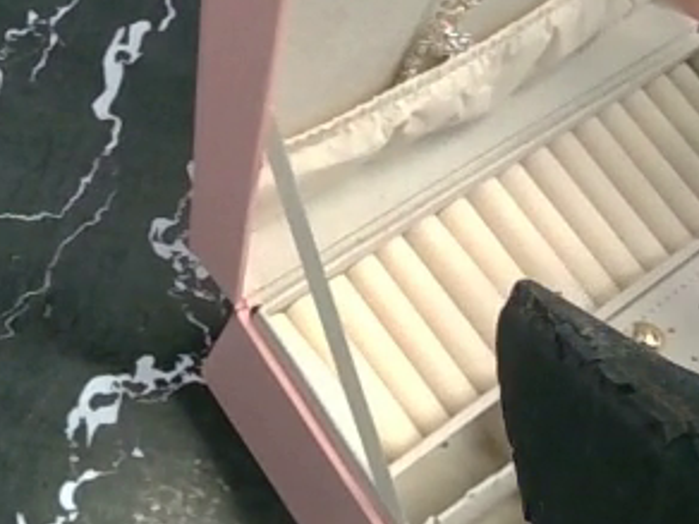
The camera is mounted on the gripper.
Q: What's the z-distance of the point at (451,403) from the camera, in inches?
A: 13.5 inches.
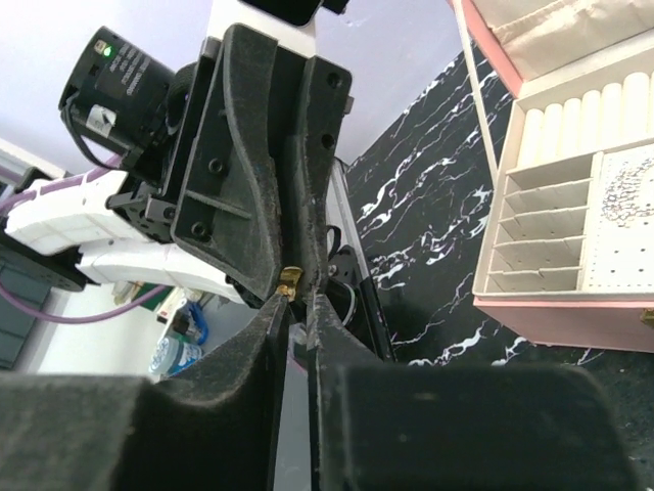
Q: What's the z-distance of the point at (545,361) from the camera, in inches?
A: 12.7 inches.
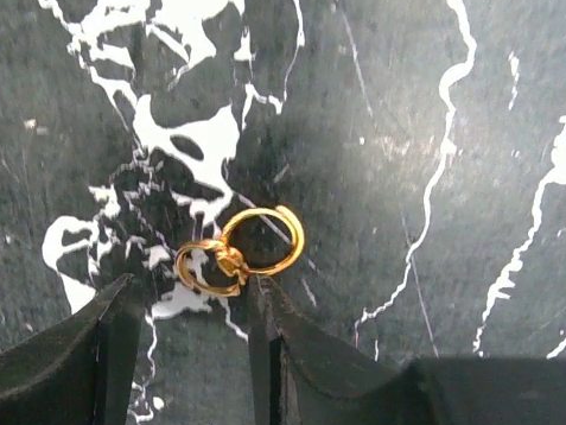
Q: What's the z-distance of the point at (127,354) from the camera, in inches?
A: 4.8 inches.
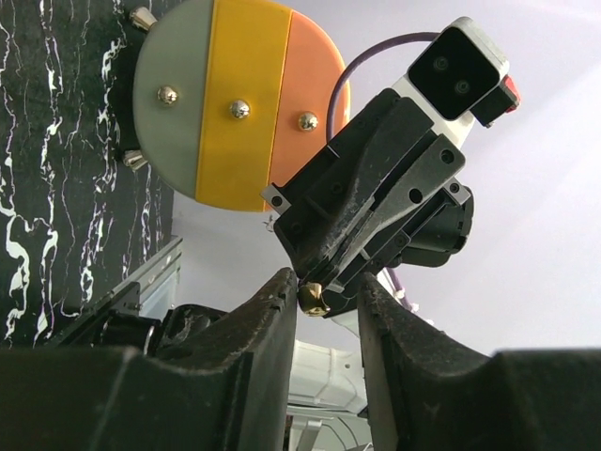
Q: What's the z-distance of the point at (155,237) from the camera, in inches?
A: 25.9 inches.
